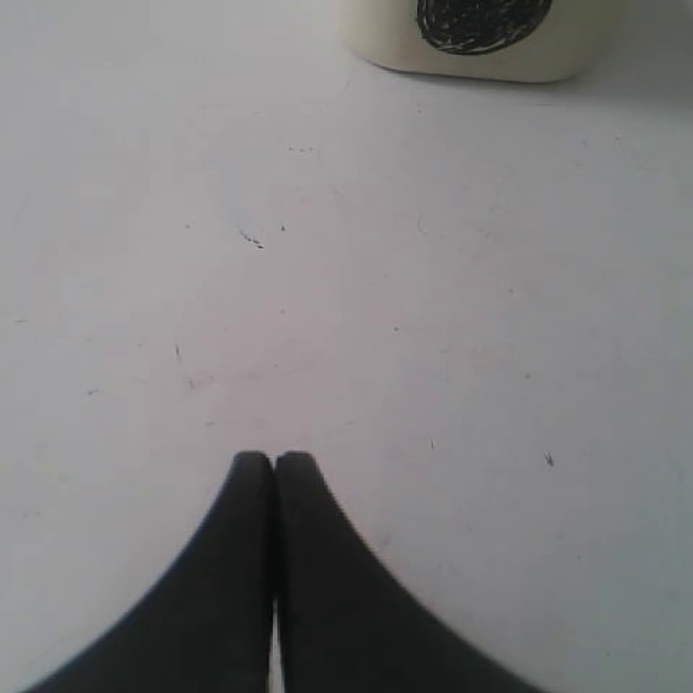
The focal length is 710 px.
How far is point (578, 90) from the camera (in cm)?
40.8
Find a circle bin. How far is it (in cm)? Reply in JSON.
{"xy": [468, 35], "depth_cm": 37.8}
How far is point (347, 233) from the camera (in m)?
0.32
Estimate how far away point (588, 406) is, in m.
0.27
